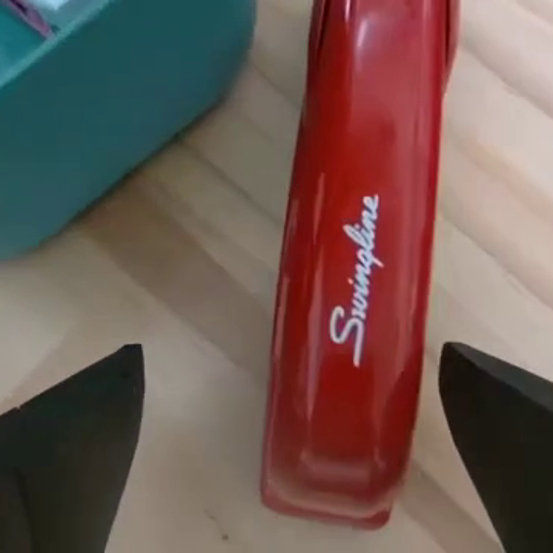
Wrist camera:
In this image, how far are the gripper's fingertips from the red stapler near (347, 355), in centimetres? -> 1.4 centimetres
